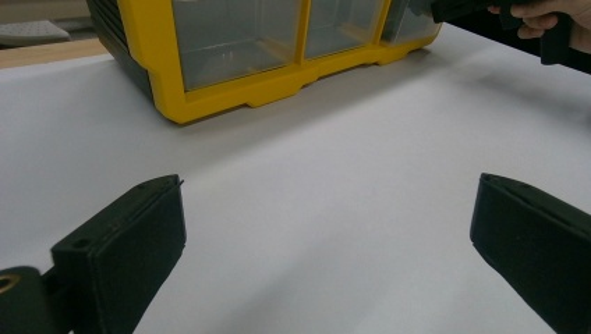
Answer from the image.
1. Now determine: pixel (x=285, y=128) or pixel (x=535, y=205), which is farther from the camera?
pixel (x=285, y=128)
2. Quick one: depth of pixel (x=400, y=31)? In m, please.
0.342
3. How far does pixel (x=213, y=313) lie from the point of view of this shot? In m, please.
0.140
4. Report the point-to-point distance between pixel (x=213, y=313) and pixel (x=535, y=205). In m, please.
0.131
